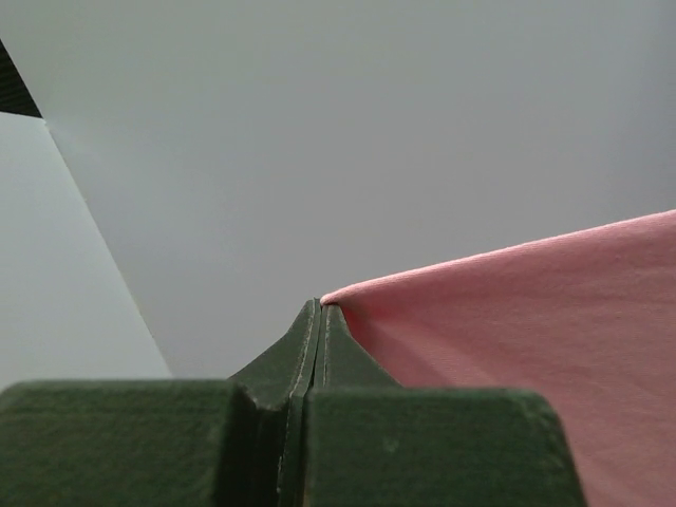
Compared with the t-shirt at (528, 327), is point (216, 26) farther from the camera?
Yes.
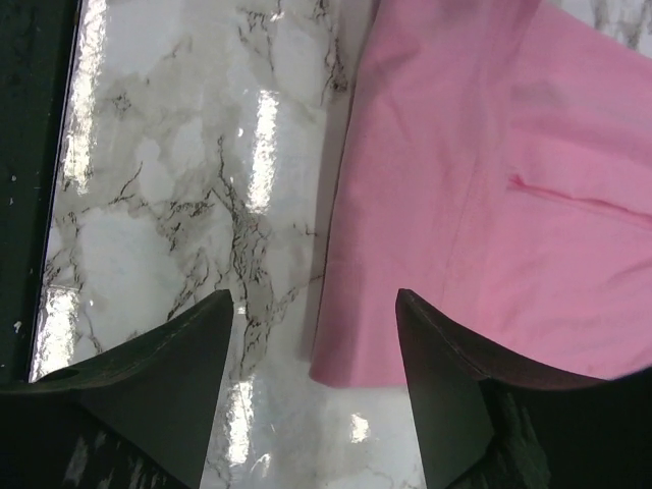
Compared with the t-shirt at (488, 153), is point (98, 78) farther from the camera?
No.
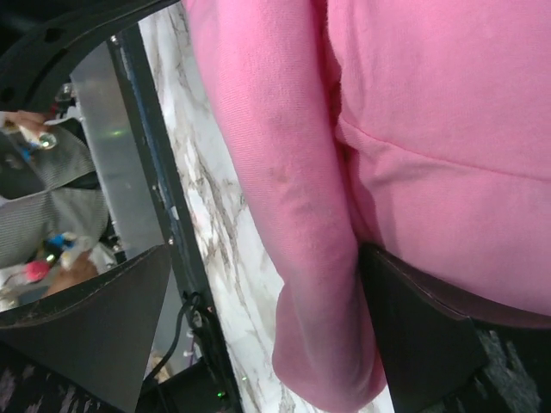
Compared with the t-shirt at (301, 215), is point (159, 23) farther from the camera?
Yes.
